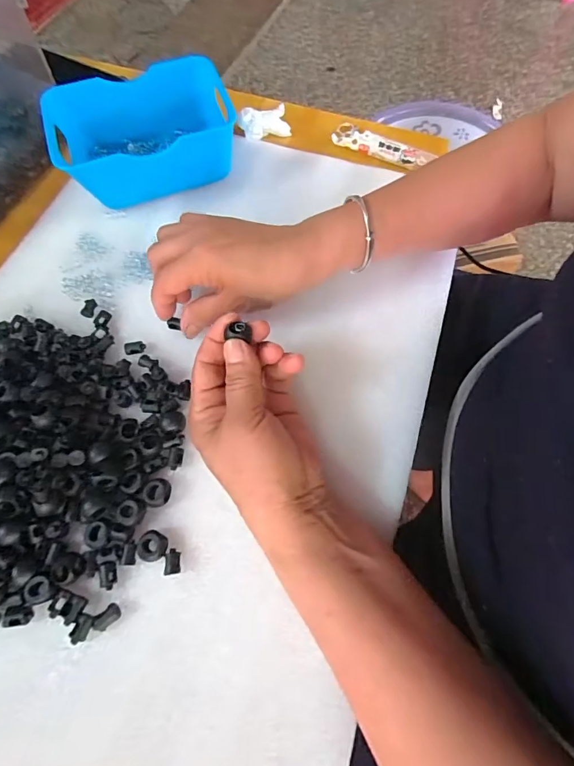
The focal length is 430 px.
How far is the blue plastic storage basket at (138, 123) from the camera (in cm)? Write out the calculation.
Endpoints: (48, 156), (235, 113)
Actual size ≈ 17.5 cm
Size in pixels = √((235 - 48)² + (156 - 113)²) = 192 px
Distance from the camera = focal length × actual size / size in pixels = 430 × 17.5 / 192 = 39.2 cm
